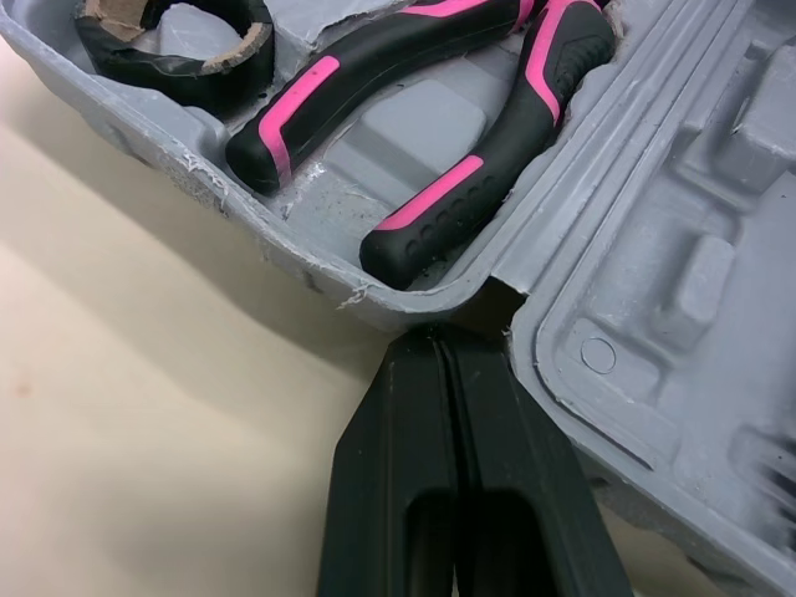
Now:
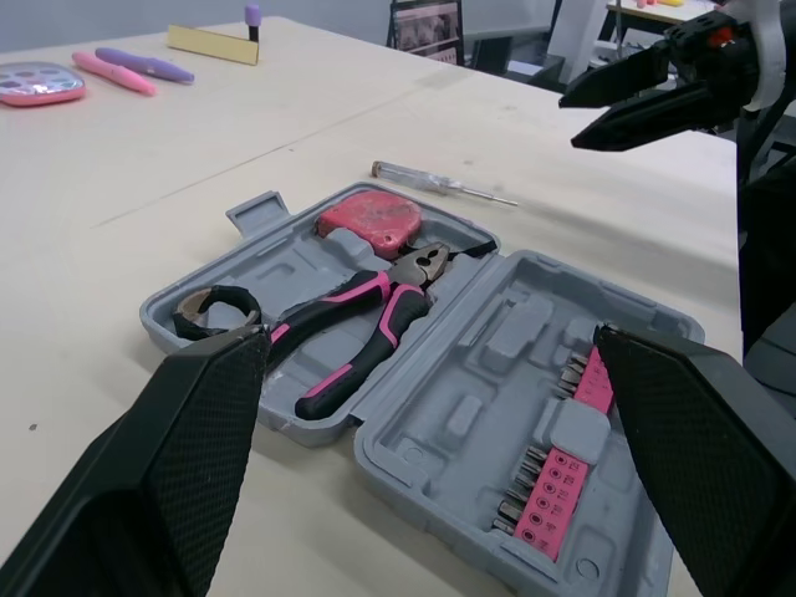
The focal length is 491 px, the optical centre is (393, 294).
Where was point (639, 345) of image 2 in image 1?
on the gripper
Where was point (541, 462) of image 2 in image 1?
out of view
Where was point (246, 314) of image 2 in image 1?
[243, 30]
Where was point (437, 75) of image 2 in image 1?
out of view
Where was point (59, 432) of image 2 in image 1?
out of view
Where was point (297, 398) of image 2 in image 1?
[367, 229]
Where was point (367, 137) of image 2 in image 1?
out of view
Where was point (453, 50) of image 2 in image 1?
out of view
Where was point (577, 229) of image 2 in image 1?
out of view
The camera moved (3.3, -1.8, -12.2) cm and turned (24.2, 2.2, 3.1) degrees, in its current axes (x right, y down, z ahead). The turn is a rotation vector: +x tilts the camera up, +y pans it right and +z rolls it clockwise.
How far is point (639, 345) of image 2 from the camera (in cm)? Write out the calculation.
Match in image 1: it moves with the camera, so can't triangulate
Estimated depth ≈ 8.2 cm
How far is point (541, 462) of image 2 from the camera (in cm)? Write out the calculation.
Match in image 1: out of view, so can't triangulate
Estimated depth ≈ 20.3 cm
